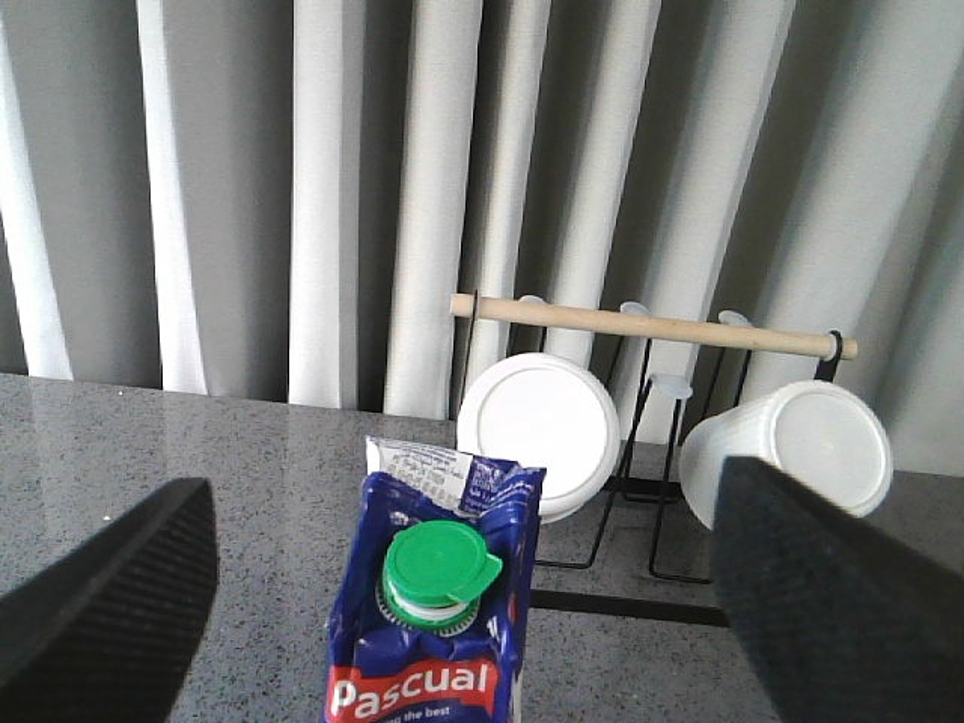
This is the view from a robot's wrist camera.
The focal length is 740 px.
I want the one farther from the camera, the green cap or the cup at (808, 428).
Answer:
the cup
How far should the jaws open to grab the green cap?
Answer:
3 cm
